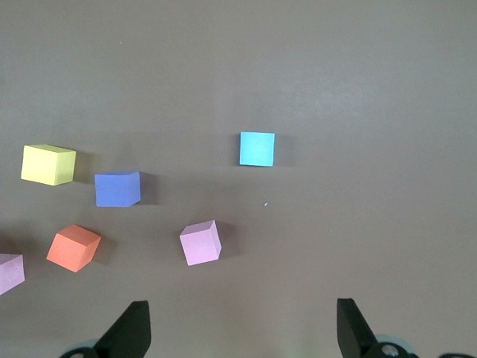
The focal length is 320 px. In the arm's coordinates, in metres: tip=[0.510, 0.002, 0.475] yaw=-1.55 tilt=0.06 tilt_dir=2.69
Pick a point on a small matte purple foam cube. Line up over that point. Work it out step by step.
Small matte purple foam cube: at (199, 237)
Going straight down, the gripper lands at: (263, 179)
Offset right in the image ≈ -0.116 m
Offset up in the image ≈ -0.098 m
Image right, in the arm's axes = (cos(yaw), sin(yaw)) = (cos(-1.55), sin(-1.55)) = (0.021, -1.000)
Image up, in the arm's axes = (-sin(yaw), cos(yaw)) = (1.000, 0.021)
Move = offset right * image right + offset up * image up = -0.116 * (0.021, -1.000) + (-0.098) * (1.000, 0.021) = (-0.100, 0.114) m
Goal = tip + move = (0.510, 0.002) + (-0.100, 0.114) = (0.410, 0.116) m
Distance to move = sqrt((-0.100)^2 + 0.114^2) = 0.152 m
Lined up to begin with (within 0.02 m)? 0.152 >= 0.02, so no
